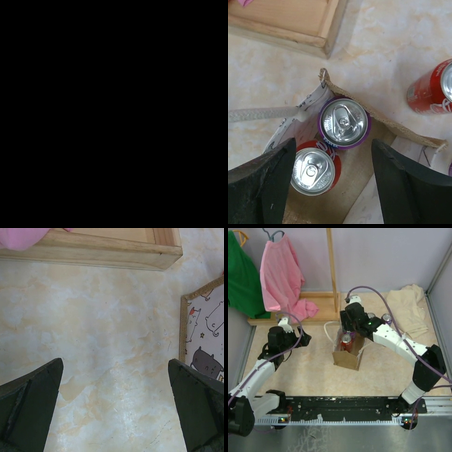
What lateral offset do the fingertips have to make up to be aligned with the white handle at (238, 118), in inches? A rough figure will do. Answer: 3 inches left
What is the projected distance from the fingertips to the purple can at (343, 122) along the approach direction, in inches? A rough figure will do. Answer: 2 inches
